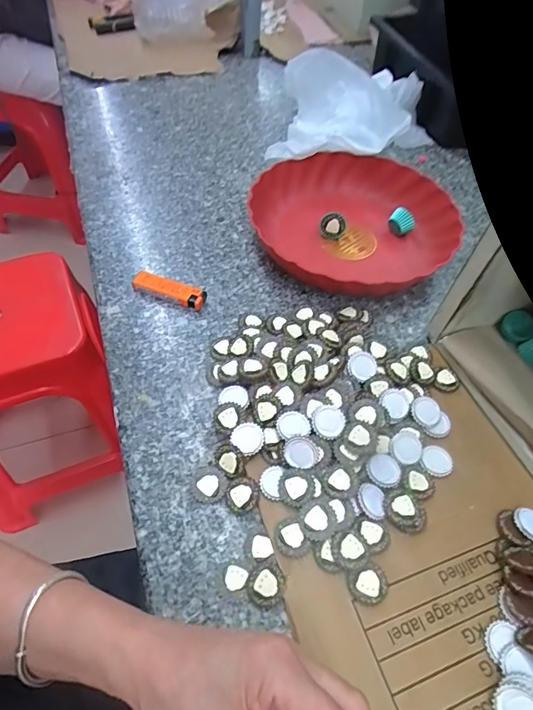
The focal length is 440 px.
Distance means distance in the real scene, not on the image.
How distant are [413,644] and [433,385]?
0.21 meters

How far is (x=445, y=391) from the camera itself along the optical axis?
41.9 cm

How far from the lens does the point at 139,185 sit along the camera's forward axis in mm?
595

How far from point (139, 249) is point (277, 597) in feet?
1.31

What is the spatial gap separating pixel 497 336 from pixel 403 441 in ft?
0.54

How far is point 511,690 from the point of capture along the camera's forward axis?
0.902ft

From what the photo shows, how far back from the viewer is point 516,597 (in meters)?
0.31

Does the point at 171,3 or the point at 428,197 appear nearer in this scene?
the point at 428,197

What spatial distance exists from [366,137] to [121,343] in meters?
0.41

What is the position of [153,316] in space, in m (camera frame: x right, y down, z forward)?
(-0.119, -0.040, 0.466)

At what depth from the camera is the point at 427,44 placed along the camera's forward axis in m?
0.72

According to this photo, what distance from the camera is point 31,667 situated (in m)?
0.25

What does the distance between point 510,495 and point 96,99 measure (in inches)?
31.43

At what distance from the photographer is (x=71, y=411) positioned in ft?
3.80

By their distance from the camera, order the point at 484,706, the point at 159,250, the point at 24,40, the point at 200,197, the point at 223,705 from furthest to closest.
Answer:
the point at 24,40 > the point at 200,197 > the point at 159,250 > the point at 484,706 > the point at 223,705

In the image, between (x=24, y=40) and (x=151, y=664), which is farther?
(x=24, y=40)

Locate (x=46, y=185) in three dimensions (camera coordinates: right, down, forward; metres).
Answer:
(-0.906, -0.697, 1.826)

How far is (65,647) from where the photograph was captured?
23.8 cm

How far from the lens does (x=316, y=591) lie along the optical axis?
0.32 m

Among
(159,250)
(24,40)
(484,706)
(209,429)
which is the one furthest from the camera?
(24,40)

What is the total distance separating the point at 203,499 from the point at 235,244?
12.25 inches

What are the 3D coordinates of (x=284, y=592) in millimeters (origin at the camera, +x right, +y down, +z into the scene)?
(13, 168, 314)

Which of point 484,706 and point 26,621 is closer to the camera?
point 26,621
